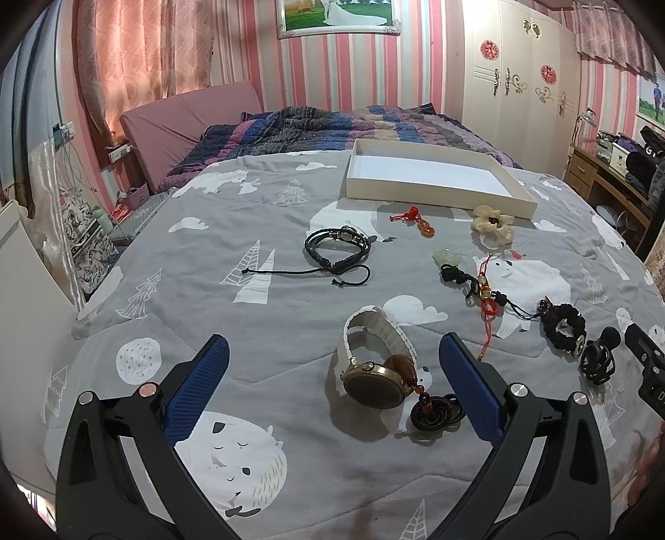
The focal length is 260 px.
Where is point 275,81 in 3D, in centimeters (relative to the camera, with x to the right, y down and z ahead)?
(-66.3, -214.2, 237.9)

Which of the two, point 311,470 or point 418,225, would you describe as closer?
point 311,470

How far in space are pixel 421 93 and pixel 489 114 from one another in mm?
856

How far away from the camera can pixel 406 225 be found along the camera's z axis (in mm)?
324

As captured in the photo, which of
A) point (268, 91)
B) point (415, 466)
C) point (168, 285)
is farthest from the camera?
point (268, 91)

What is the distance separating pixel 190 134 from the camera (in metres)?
1.474

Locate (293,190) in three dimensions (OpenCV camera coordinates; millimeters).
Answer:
(-64, -123, 409)

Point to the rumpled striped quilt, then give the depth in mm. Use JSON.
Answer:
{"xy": [316, 129], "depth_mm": 1639}

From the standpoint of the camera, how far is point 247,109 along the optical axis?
89.72 inches

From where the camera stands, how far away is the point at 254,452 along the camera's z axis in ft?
0.444

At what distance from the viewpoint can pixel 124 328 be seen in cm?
20.7

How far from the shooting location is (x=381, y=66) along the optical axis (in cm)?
217.7

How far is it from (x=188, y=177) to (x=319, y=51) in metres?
2.176

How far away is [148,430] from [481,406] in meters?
0.101

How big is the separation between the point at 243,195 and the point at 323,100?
9.057 ft

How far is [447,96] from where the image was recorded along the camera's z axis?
2.219 metres

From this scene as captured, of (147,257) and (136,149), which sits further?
(136,149)

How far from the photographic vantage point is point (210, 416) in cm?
15.3
